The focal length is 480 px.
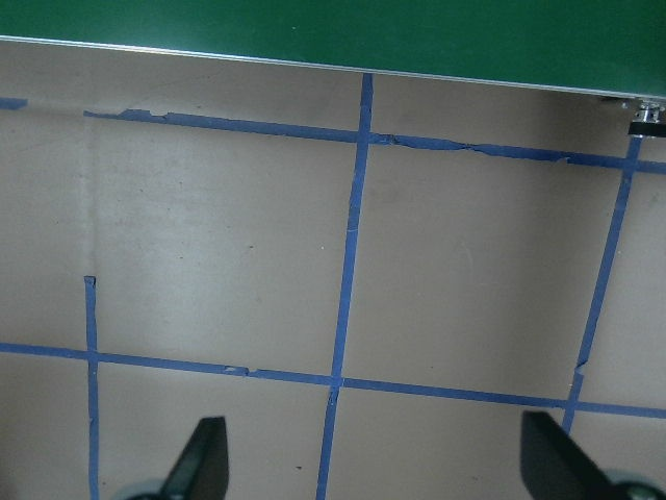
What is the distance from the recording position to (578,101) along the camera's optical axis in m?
0.42

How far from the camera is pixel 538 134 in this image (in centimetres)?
42.7

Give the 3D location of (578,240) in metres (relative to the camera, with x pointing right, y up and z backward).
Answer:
(0.224, 0.009, -0.448)

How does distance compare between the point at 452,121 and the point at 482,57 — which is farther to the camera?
the point at 452,121

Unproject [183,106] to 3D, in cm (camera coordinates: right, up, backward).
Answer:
(-13.7, 12.7, -42.8)

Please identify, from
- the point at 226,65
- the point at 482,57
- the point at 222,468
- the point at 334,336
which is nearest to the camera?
the point at 222,468

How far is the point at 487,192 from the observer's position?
0.44 metres

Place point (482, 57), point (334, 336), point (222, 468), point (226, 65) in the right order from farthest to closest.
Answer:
1. point (334, 336)
2. point (226, 65)
3. point (482, 57)
4. point (222, 468)

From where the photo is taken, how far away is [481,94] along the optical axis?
42.0 centimetres

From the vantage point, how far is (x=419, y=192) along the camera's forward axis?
44.1cm

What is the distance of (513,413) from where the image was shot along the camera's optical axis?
1.611ft

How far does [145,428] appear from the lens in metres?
0.51

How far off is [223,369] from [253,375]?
3.1 centimetres

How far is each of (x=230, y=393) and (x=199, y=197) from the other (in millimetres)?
202

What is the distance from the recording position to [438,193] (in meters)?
0.44

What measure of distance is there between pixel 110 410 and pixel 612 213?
1.748 ft

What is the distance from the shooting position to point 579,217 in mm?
443

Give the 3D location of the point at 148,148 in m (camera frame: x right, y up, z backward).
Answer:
(-0.172, 0.092, -0.438)

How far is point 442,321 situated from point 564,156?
7.37 inches

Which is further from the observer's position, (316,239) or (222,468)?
(316,239)

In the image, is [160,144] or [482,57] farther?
[160,144]

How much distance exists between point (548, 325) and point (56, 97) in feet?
1.65

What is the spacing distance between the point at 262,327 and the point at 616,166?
361 millimetres
